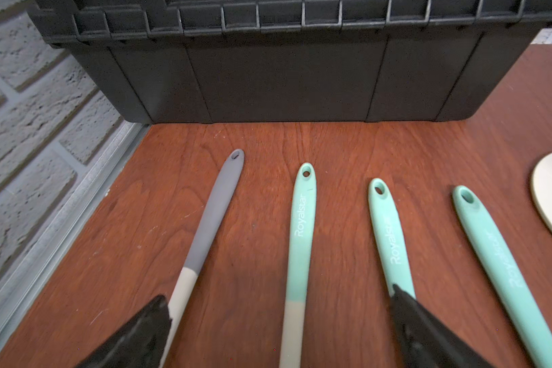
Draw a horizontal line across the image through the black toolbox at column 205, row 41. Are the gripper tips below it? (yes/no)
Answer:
yes
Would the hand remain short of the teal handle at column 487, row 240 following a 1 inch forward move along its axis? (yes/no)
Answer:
yes
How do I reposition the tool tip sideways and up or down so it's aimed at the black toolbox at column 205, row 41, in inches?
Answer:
left 2.5 inches, then up 3.6 inches
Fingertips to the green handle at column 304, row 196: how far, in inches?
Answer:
about 3.8 inches
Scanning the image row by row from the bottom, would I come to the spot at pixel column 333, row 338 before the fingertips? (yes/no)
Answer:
yes
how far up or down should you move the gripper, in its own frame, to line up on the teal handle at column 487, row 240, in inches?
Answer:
down 0.9 inches
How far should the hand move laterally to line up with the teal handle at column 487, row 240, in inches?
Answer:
right 5.6 inches
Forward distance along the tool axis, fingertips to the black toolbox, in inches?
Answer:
about 5.7 inches
